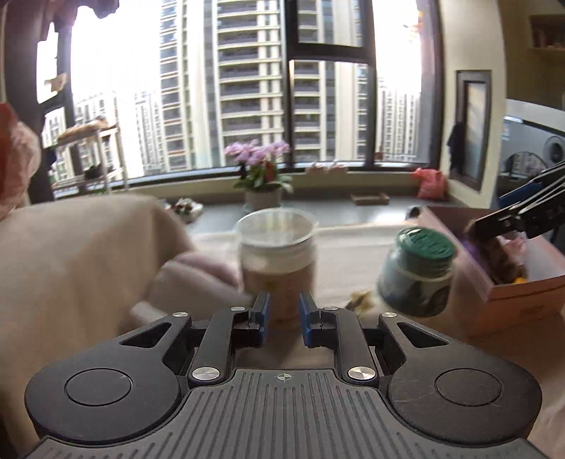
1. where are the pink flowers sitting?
They're in a pale pot in front of the big window.
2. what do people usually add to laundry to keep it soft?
fabric softener
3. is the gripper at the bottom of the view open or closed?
open
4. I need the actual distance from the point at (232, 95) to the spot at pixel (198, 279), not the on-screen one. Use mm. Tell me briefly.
Approximately 1993 mm.
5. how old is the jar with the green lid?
Can't tell the jar's age from a photo.
